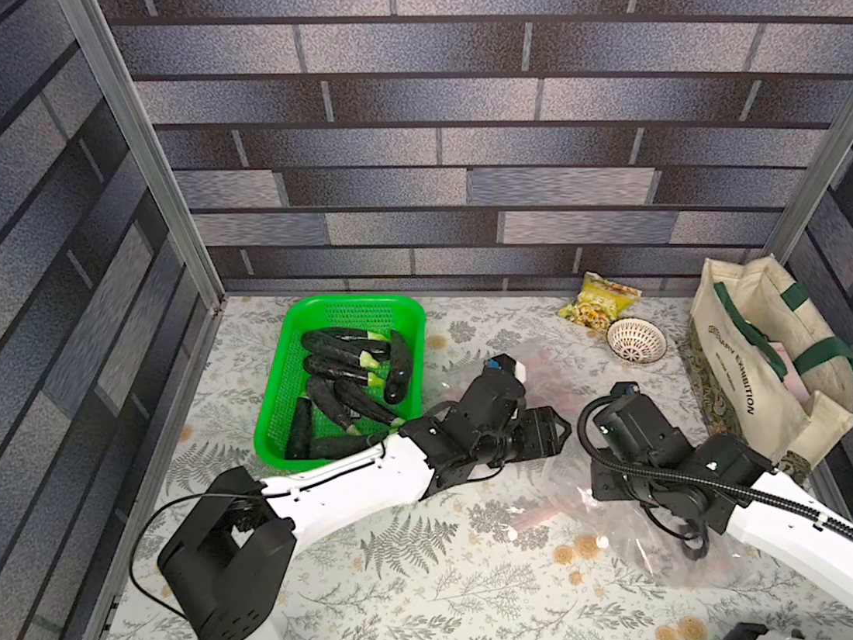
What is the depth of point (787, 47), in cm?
88.3
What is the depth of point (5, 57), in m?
0.688
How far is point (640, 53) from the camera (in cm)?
89.6
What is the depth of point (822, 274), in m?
1.040
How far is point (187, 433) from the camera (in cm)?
103.0
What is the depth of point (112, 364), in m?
0.905
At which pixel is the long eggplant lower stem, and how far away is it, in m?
(329, 369), 1.056 m
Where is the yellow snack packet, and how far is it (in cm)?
(599, 302), 116.2 cm
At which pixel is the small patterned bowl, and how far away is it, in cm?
(634, 338), 113.3 cm
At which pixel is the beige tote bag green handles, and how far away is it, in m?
(785, 376), 0.825 m
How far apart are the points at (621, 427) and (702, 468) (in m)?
0.094
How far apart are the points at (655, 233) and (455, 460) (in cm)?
77.7
